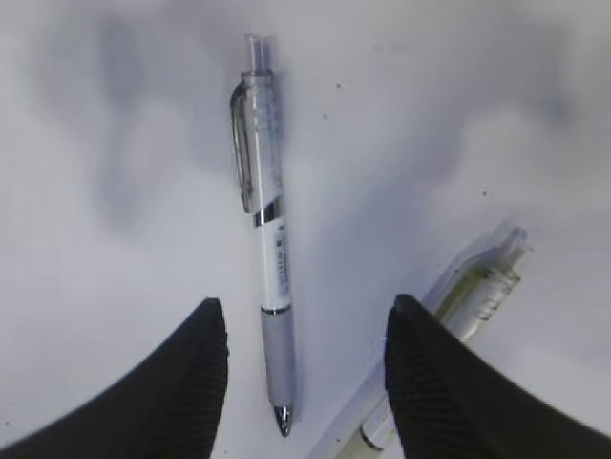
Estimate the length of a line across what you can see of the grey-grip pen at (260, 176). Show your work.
Physical span: about 15.4 cm
Opposite edges: (249, 34), (282, 436)
Span in pixels = sqrt((282 - 249)^2 + (436 - 34)^2) = 403 px
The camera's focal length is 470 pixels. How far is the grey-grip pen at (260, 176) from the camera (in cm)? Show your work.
Depth = focal length * physical span / span in pixels = 470 * 15.4 / 403 = 18.0 cm
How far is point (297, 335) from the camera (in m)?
0.187
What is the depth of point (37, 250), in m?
0.186
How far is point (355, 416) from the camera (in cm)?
19.1
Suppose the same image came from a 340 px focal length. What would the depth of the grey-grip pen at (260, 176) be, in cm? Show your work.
Depth = focal length * physical span / span in pixels = 340 * 15.4 / 403 = 13.0 cm
